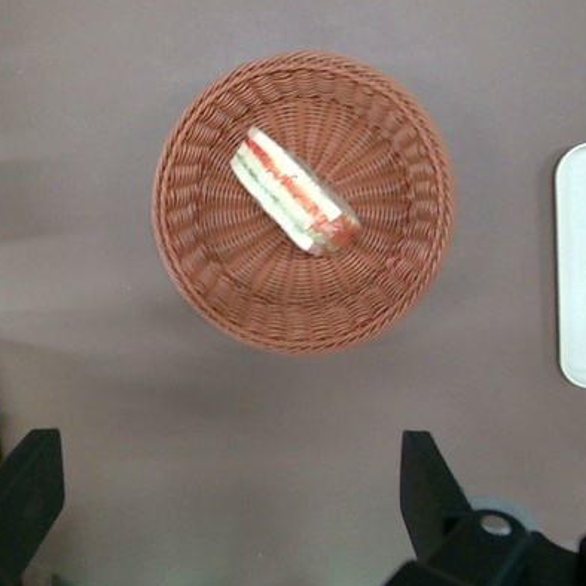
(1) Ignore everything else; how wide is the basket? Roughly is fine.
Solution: about 0.29 meters
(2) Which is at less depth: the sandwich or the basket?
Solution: the sandwich
